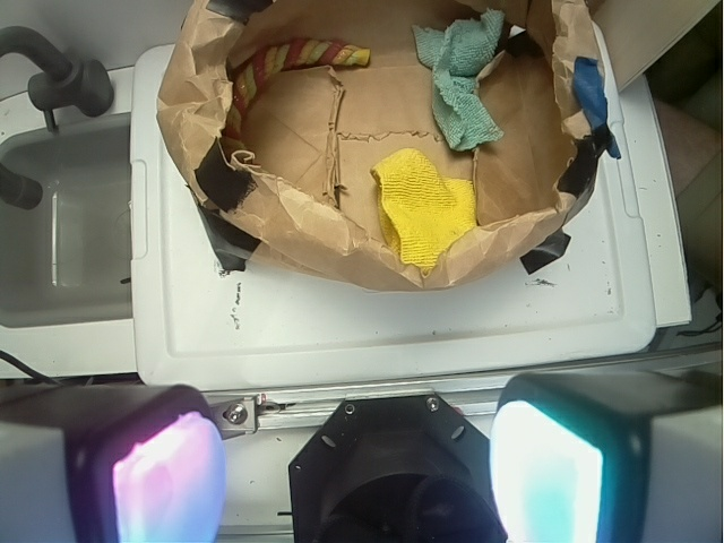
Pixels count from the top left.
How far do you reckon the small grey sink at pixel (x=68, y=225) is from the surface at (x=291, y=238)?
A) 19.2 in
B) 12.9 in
B)
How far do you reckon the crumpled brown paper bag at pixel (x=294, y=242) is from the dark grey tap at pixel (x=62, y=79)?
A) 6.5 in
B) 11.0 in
B)
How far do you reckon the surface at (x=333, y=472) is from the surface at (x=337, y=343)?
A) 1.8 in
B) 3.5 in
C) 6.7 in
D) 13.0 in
B)
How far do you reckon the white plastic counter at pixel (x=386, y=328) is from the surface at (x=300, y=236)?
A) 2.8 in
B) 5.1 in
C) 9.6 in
B)
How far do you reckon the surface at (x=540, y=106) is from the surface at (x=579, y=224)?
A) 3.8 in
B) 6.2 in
A)
